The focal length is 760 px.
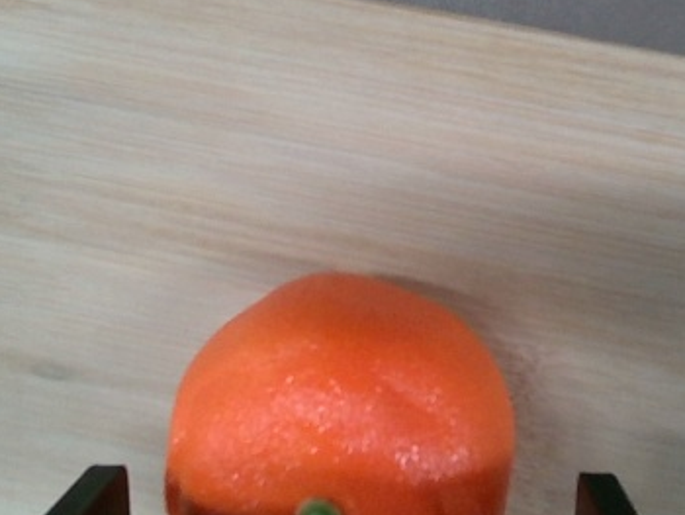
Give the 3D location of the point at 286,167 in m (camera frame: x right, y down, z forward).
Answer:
(-0.013, -0.022, 0.186)

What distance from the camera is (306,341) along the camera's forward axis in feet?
0.48

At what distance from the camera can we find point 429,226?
18.2cm

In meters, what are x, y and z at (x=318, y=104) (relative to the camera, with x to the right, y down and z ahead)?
(-0.006, -0.037, 0.182)

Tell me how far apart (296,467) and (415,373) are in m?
0.03

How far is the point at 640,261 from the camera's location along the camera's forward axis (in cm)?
17.4

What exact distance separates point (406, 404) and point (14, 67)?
0.13m

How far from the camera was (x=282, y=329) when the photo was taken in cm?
15.1

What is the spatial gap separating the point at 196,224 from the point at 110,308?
0.108 ft

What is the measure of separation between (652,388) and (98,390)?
142mm

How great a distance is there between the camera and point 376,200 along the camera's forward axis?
0.601 ft

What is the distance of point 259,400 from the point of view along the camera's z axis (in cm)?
14.4

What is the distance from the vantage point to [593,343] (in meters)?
0.18

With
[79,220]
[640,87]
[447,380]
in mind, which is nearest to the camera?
[447,380]

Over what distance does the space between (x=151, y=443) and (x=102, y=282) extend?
0.146 ft

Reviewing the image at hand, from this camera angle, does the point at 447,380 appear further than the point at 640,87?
No

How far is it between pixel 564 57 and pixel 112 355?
13.6cm

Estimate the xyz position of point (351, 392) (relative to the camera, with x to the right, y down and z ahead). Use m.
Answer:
(0.002, 0.025, 0.141)

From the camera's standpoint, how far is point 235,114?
7.31 inches

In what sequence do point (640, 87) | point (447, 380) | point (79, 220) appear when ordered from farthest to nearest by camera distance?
point (79, 220) > point (640, 87) > point (447, 380)

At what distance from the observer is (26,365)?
0.684 ft

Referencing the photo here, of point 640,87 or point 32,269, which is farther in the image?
point 32,269
